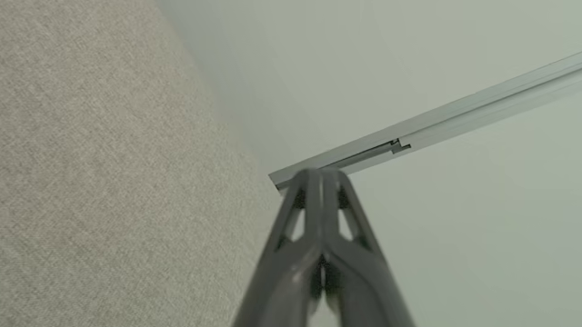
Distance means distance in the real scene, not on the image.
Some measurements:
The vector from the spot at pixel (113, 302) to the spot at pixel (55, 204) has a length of 2 in.
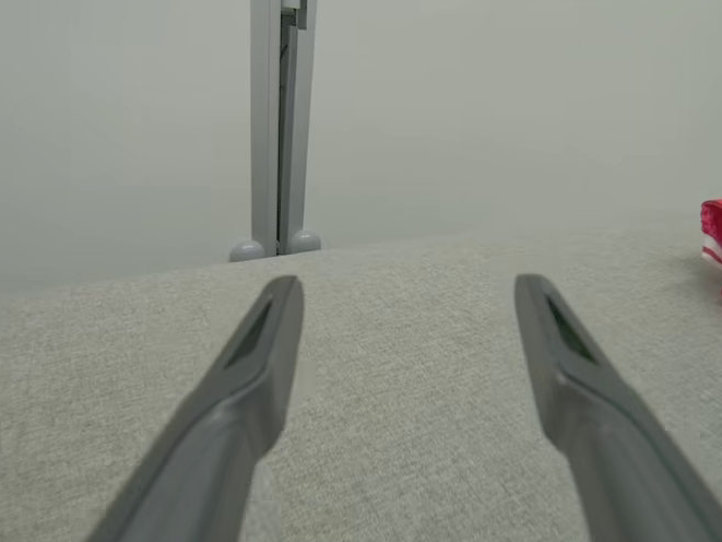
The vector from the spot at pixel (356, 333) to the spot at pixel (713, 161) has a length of 33 in.
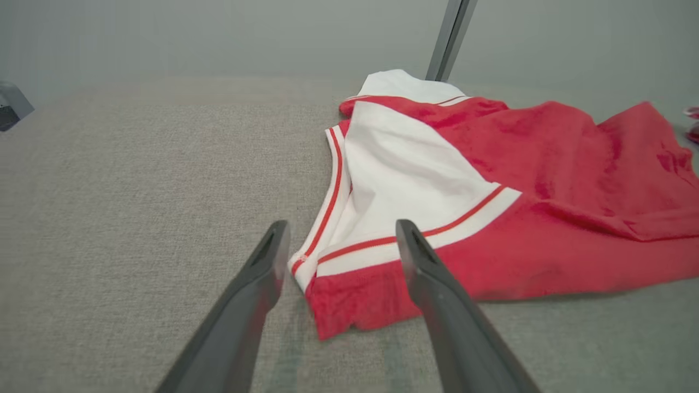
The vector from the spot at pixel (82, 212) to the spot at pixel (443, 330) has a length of 9 in.
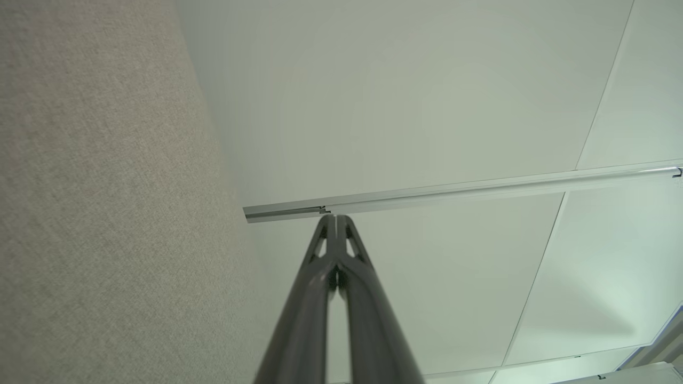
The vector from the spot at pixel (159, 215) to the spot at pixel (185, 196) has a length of 2 in.
